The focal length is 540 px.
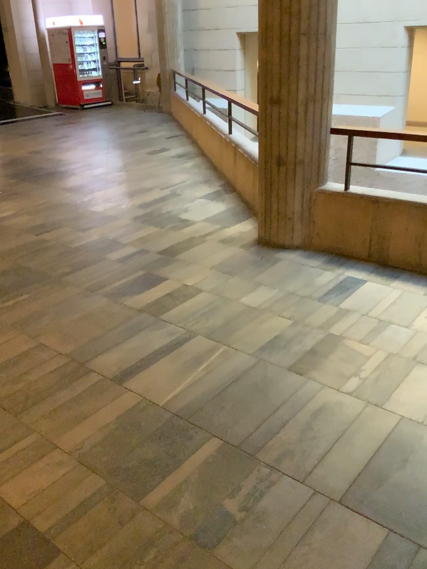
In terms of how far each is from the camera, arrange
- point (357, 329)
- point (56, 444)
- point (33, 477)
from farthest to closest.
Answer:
point (357, 329), point (56, 444), point (33, 477)

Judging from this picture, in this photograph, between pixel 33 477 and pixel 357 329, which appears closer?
pixel 33 477

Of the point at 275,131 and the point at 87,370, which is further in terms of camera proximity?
the point at 275,131

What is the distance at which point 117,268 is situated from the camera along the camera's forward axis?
13.2 feet

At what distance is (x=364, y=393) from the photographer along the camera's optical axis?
8.43 feet

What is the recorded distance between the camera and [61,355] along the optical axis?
296 centimetres

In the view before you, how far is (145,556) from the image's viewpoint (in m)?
1.81

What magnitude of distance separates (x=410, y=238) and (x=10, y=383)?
2711 millimetres

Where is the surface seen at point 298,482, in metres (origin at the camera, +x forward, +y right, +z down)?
(2.09, 0.32, 0.75)

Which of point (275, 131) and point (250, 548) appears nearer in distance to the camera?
point (250, 548)

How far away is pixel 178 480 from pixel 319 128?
283 centimetres

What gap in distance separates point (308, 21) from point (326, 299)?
1.86 meters

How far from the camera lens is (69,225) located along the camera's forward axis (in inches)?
192

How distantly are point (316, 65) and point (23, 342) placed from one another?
8.92 ft

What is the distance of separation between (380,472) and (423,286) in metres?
1.77

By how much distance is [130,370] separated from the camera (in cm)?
281

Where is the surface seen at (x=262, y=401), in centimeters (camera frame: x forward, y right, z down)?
(255, 23, 54)

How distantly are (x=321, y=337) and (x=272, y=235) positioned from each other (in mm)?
1340

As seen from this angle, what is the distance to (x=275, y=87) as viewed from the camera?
3.73 meters

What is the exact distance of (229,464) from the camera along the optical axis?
7.17 ft

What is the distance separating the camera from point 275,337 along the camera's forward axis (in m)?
3.06

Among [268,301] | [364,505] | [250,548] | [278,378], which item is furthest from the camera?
[268,301]

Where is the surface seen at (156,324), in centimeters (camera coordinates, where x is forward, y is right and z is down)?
(324, -35, 24)
